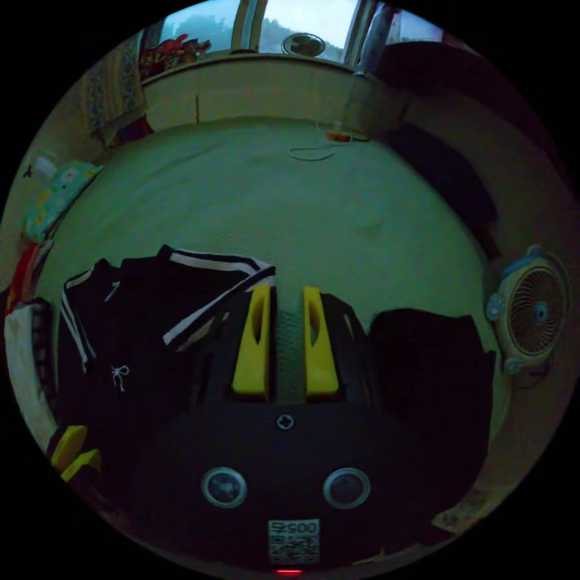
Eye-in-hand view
Seen from the camera, of the spot at pixel (x=327, y=196) and the spot at pixel (x=293, y=291) the further one is the spot at pixel (x=327, y=196).
The segment joining the spot at pixel (x=282, y=175) and the spot at pixel (x=288, y=370) has a length of 0.43 m.
For the spot at pixel (x=440, y=329) versus the spot at pixel (x=273, y=213), the deeper object is the spot at pixel (x=273, y=213).
Seen from the camera, the spot at pixel (x=282, y=175) lies at a depth of 0.37 m.
